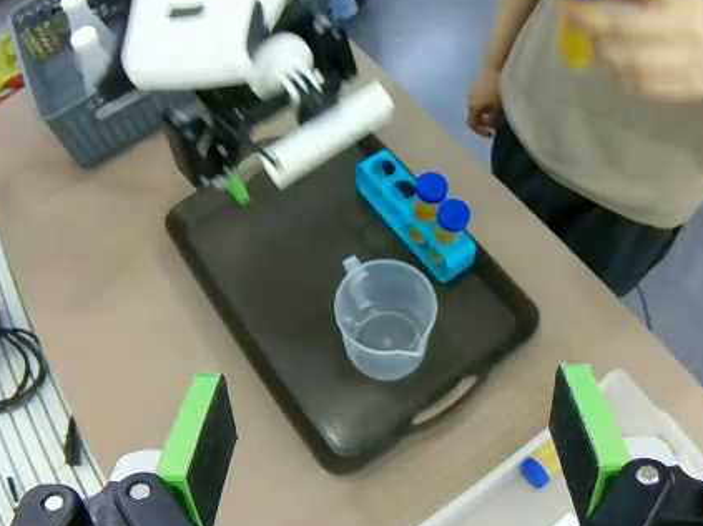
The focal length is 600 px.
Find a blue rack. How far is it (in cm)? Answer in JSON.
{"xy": [384, 180], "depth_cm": 69.5}
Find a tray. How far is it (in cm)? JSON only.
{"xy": [266, 259], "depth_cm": 71.0}
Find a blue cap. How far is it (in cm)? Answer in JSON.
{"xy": [432, 188], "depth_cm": 62.1}
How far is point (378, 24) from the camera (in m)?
2.26
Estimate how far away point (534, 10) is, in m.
0.75
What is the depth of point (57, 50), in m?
0.91
